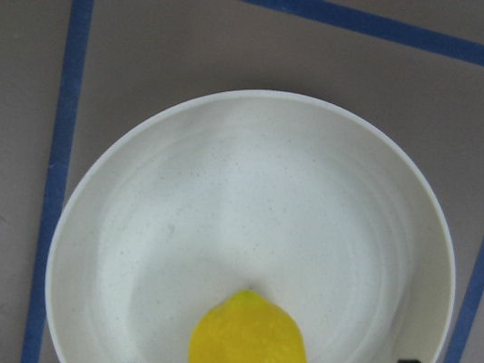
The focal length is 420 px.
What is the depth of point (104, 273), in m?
0.219
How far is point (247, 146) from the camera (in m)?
0.211
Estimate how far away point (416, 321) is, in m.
0.221
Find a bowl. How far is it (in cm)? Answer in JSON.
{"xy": [272, 193], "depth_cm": 21.8}
